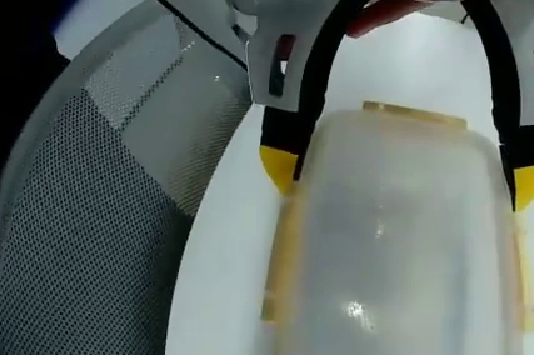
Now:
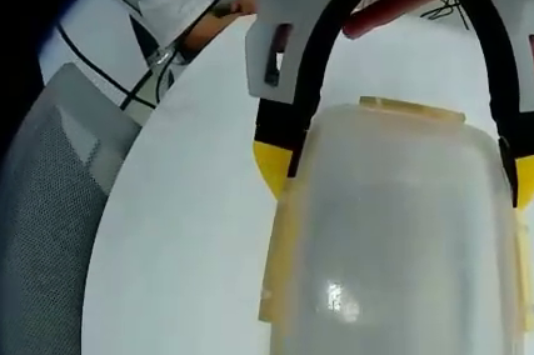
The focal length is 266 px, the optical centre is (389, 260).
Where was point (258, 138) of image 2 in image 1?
on the gripper
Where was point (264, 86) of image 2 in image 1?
on the gripper
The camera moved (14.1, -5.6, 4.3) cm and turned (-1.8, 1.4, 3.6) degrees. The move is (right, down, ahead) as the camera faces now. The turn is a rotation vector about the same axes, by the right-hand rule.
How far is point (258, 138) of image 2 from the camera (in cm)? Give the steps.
In image 1: it moves with the camera, so can't triangulate
Depth by eye ~ 9.8 cm
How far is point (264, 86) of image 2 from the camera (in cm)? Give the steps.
In image 1: it moves with the camera, so can't triangulate
Depth by eye ~ 7.8 cm
